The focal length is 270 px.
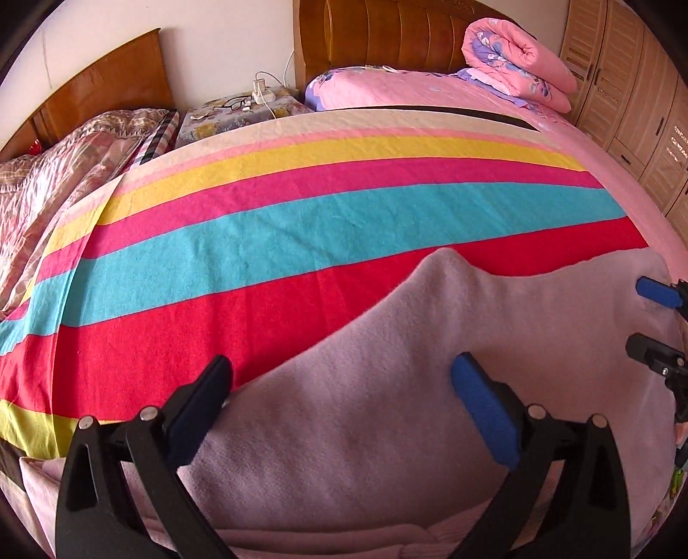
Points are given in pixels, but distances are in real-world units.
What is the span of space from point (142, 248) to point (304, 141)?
0.17m

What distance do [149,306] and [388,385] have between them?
143 millimetres

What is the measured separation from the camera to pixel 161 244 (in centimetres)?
15.8

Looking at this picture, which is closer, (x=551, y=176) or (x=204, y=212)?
(x=204, y=212)

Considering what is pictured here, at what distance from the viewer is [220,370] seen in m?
0.09

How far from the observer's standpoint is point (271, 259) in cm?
15.2

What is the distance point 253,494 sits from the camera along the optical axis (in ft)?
0.24

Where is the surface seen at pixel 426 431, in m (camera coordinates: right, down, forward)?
(0.034, 0.060, 0.091)

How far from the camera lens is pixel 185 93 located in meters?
0.86

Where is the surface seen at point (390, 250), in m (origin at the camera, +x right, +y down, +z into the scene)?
(0.029, -0.020, 0.158)

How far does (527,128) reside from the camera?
0.34 meters

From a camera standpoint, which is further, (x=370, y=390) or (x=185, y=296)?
(x=185, y=296)

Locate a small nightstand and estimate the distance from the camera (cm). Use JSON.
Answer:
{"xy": [241, 112], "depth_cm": 80.6}

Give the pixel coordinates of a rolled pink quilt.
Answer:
(516, 64)

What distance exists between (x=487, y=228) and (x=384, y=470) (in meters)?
0.17

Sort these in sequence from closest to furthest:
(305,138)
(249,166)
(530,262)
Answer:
(530,262) → (249,166) → (305,138)

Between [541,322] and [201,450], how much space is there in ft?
0.59

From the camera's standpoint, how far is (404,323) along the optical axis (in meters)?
0.11

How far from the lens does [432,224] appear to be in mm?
173
